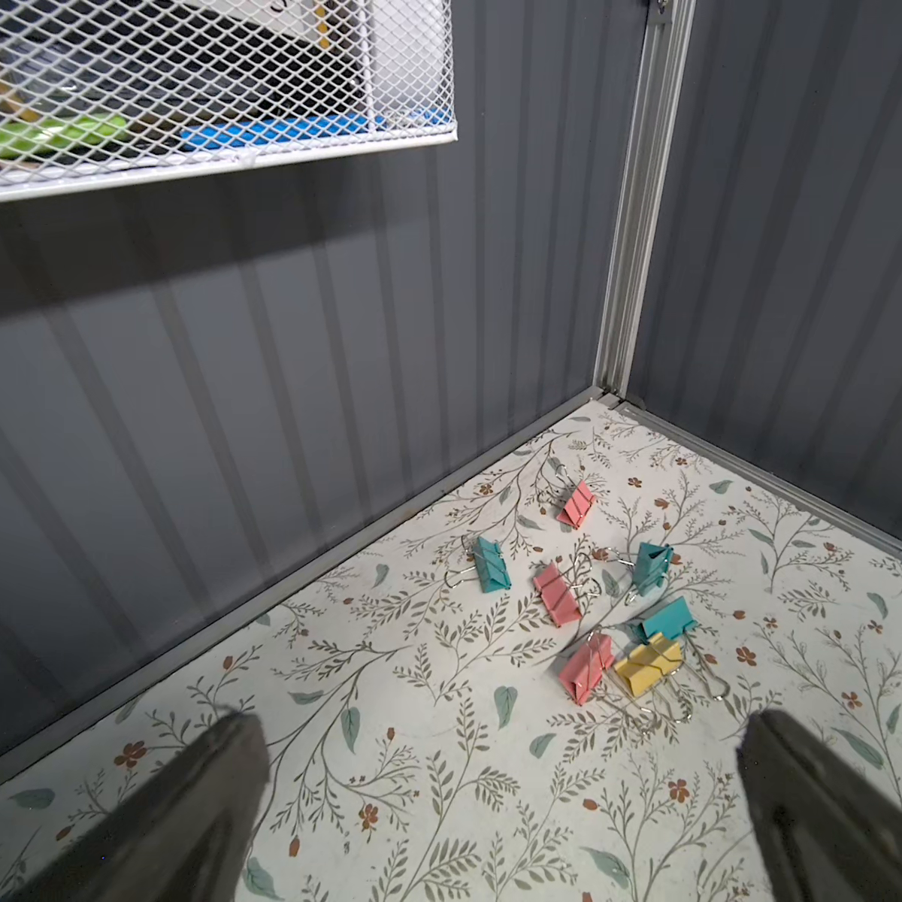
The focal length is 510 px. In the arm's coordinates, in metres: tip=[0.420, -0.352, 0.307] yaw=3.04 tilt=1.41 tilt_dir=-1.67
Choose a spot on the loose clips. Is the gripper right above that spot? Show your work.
Loose clips: pixel (555, 594)
Spot straight below the gripper: below the image
Error right in the image ≈ 0.044 m
Error up in the image ≈ 0.248 m
Image right, in the arm's axes = (cos(yaw), sin(yaw)) = (cos(3.04), sin(3.04)) = (-0.995, 0.101)
Image up, in the arm's axes = (-sin(yaw), cos(yaw)) = (-0.101, -0.995)
Move = error right × image right + error up × image up = 0.044 × (-0.995, 0.101) + 0.248 × (-0.101, -0.995) = (-0.069, -0.242) m
New position = tip + move = (0.420, -0.352) + (-0.069, -0.242) = (0.351, -0.594) m
Length of the move = √((-0.069)² + (-0.242)²) = 0.252 m
Lined up (within 0.02 m)? 0.252 ≥ 0.02, so no
